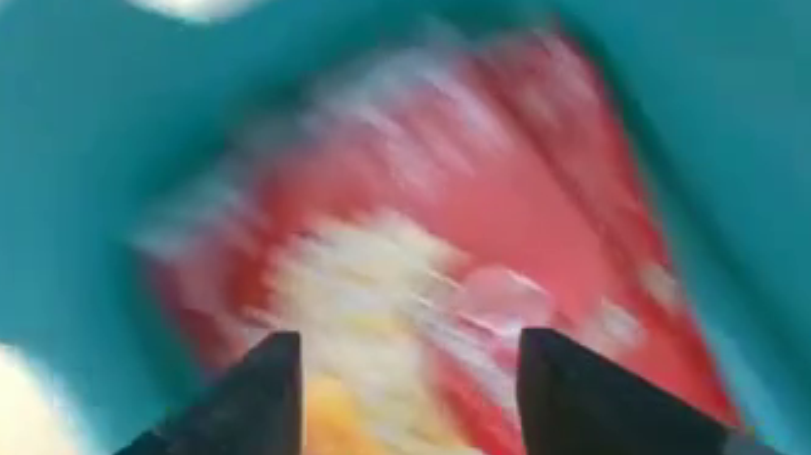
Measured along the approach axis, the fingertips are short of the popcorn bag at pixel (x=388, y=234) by ninety millimetres.
